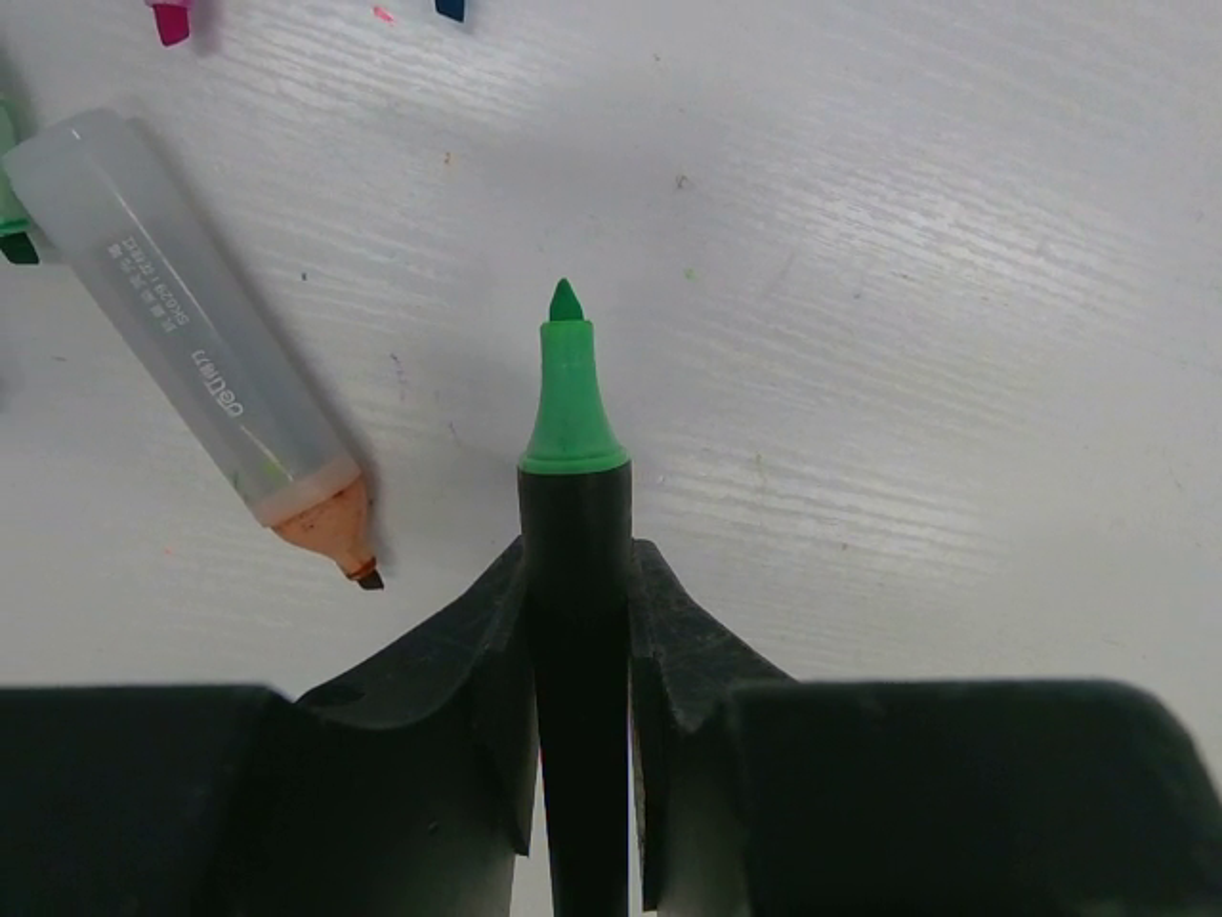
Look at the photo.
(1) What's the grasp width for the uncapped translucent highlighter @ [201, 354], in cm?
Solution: 2.3 centimeters wide.
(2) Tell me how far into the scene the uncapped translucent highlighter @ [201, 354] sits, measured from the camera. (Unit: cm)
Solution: 13.9 centimeters.
